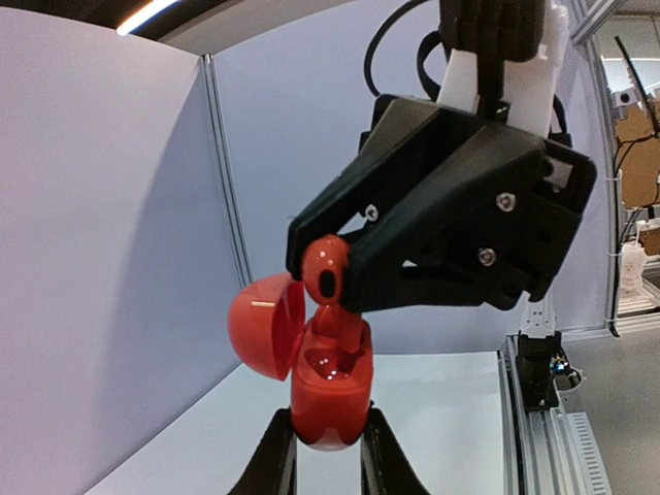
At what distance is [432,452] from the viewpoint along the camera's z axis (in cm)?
50.6

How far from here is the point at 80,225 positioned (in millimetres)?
567

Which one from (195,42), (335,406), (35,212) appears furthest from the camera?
(195,42)

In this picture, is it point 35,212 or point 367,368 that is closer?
point 367,368

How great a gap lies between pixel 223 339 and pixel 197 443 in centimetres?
35.2

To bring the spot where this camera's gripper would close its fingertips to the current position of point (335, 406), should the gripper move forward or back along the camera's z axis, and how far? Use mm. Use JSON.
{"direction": "back", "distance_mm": 18}

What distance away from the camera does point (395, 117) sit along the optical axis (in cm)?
11.5

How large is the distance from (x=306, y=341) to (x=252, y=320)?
0.056ft

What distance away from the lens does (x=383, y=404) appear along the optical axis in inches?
26.68

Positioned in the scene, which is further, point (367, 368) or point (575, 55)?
point (575, 55)

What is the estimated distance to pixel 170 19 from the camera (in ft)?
7.674

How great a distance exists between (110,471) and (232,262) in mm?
671

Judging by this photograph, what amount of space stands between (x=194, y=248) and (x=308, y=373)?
86.7 cm

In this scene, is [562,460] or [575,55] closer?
[562,460]

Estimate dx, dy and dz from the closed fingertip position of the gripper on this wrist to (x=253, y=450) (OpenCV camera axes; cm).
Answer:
(-14.4, 34.9, 49.8)

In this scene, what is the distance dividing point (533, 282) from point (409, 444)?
0.542 m

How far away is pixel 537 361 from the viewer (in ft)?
1.879

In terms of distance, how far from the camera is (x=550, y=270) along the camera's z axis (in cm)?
11.8

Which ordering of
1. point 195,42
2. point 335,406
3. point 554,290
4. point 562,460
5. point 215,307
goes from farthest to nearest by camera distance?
point 195,42 → point 215,307 → point 554,290 → point 562,460 → point 335,406

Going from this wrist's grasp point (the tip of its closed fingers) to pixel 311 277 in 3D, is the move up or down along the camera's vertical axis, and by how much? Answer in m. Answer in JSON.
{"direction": "up", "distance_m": 0.045}

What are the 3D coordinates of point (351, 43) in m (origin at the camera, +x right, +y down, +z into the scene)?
(0.061, -0.513, 0.807)

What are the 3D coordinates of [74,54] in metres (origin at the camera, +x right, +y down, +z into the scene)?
(-0.528, -0.395, 0.530)

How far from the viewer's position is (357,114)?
33.30 inches

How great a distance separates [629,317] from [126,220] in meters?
1.286

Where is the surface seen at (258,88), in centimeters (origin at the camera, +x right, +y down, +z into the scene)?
(-19.7, -44.1, 92.4)

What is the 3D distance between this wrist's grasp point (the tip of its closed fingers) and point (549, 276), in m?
0.099

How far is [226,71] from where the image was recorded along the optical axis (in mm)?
946
